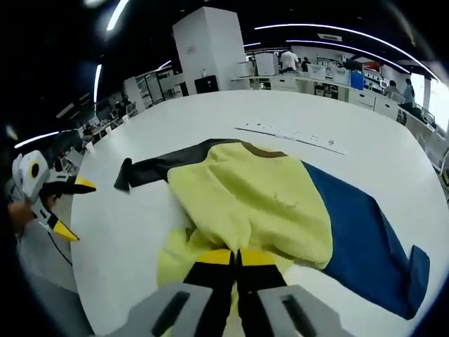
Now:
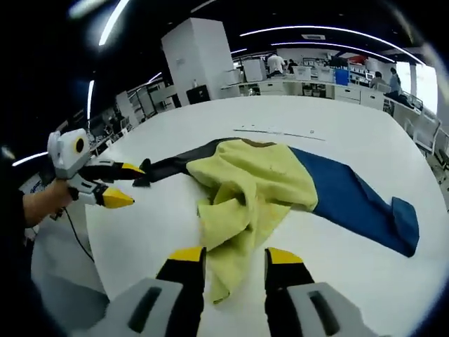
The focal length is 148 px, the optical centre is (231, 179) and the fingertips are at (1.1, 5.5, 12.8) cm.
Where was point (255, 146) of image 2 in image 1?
[258, 155]
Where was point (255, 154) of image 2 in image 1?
[256, 169]
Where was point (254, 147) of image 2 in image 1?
[257, 157]
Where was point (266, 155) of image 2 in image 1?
[272, 172]
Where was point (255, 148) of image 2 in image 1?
[257, 159]
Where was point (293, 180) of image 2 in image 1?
[304, 219]
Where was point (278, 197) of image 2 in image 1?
[278, 246]
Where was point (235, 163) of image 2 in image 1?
[226, 181]
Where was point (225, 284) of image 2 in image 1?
out of view
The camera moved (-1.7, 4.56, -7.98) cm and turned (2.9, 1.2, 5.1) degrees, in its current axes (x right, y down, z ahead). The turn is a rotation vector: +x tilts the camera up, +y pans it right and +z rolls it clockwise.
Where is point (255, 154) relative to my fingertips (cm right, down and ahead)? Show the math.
In image 1: (256, 169)
Lens distortion: small
With the camera's turn undone = (256, 169) rotated by (-2.9, -1.2, -5.1) degrees = (252, 174)
Shift in y = 174 - 154 = 20 px
Pixels from centre = 174 - 179 = -5 px
Depth = (focal length * move down - pixels from centre * move ahead) / shift = (148 * 4.56 - (-5) * (-7.98)) / 20 = (674.88 - 39.9) / 20 = 634.98 / 20 = 31.7 cm
Right of the camera = (x - centre x) * depth / focal length = (255 - 231) * 31.7 / 148 = 5.1 cm
Down from the camera = (y - centre y) * depth / focal length = (154 - 179) * 31.7 / 148 = -5.4 cm
From the fingertips = (right, down, depth) - fingertips = (5.1, -5.4, 31.7) - (1.1, 5.5, 12.8) = (4.0, -10.9, 18.9) cm
Would closing now pinch that exact spot? no
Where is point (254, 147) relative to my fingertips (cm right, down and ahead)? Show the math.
In image 1: (257, 157)
Lens distortion: small
With the camera's turn undone = (257, 157) rotated by (-2.9, -1.2, -5.1) degrees = (252, 163)
Shift in y = 163 - 147 = 16 px
Pixels from centre = 163 - 179 = -16 px
Depth = (focal length * move down - pixels from centre * move ahead) / shift = (148 * 4.56 - (-16) * (-7.98)) / 16 = (674.88 - 127.68) / 16 = 547.2 / 16 = 34.2 cm
Right of the camera = (x - centre x) * depth / focal length = (254 - 231) * 34.2 / 148 = 5.3 cm
Down from the camera = (y - centre y) * depth / focal length = (147 - 179) * 34.2 / 148 = -7.4 cm
From the fingertips = (right, down, depth) - fingertips = (5.3, -7.4, 34.2) - (1.1, 5.5, 12.8) = (4.2, -12.9, 21.4) cm
Would closing now pinch that exact spot? no
